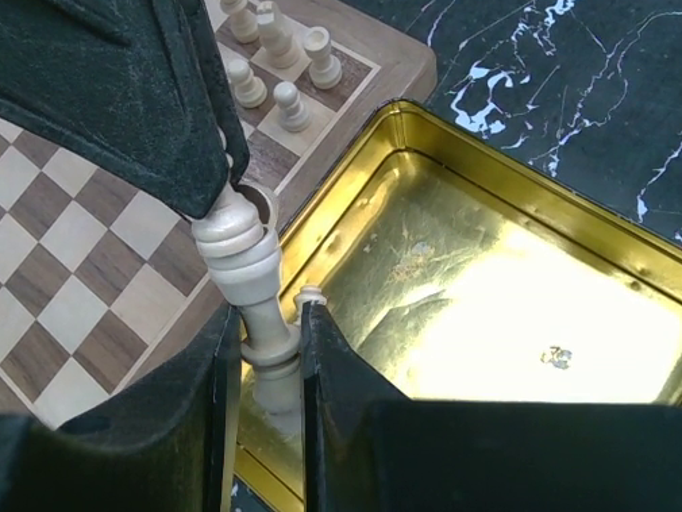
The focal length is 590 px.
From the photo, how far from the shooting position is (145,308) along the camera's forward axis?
281mm

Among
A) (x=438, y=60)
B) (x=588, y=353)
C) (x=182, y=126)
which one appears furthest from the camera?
(x=438, y=60)

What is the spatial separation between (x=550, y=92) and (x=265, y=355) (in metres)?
0.231

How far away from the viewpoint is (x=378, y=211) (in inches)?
11.65

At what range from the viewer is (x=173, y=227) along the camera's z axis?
0.291 m

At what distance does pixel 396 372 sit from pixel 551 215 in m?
0.099

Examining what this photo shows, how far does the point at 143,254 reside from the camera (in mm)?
290

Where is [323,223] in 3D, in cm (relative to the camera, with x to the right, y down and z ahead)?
(-0.9, -1.6, 28.3)

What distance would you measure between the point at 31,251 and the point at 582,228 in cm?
27.3

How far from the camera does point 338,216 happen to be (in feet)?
0.968

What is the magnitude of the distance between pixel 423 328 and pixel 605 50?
0.171 meters

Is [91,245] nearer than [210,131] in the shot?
No

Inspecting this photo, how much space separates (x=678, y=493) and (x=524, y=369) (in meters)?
0.242

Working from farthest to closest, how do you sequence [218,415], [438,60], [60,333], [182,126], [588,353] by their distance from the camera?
[438,60] → [60,333] → [588,353] → [182,126] → [218,415]

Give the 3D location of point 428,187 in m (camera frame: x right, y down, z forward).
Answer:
(0.043, -0.034, 0.295)

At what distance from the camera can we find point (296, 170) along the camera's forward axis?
0.288 meters

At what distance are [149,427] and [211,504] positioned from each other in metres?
0.020

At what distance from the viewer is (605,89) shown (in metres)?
0.298

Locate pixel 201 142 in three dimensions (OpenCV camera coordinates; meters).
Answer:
(-0.028, -0.023, 0.114)

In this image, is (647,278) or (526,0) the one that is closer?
(647,278)

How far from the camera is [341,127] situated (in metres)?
0.291

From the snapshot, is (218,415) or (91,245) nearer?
(218,415)

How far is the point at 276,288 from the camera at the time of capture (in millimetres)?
136
